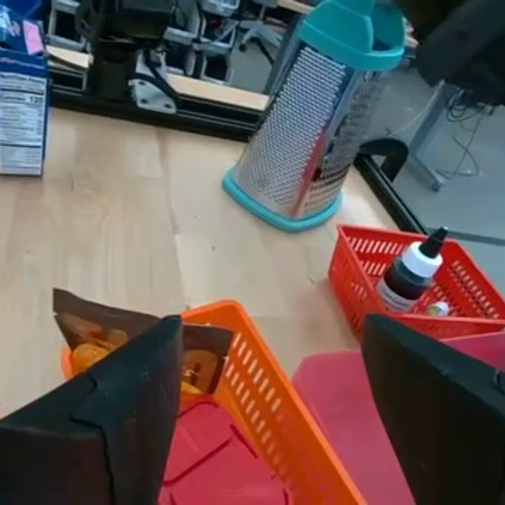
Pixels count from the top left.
I need to move sideways to line up with the brown packet at (93, 323), and the move is 70 mm left.
The distance between the lens and the brown packet at (93, 323) is 198 mm.
